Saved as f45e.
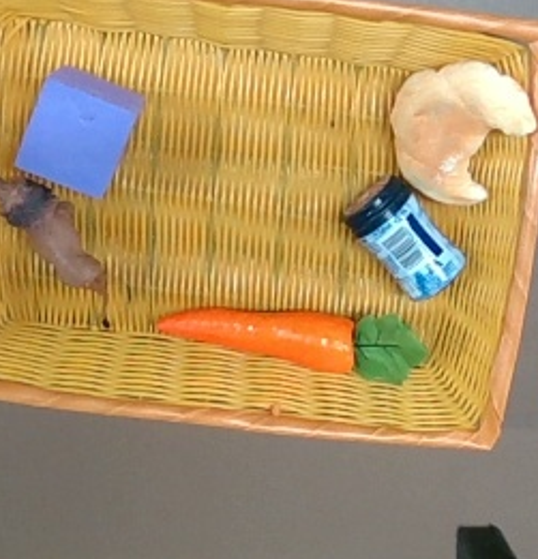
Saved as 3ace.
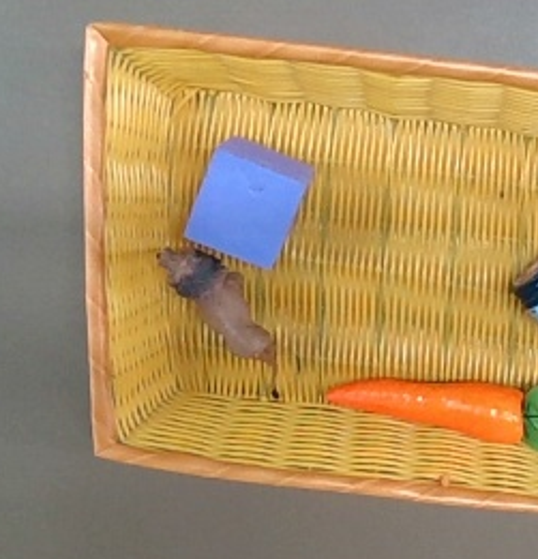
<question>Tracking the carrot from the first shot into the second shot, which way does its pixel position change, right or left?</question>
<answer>right</answer>
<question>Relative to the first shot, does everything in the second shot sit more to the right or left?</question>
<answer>right</answer>
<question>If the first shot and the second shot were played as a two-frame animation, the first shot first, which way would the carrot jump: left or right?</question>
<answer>right</answer>
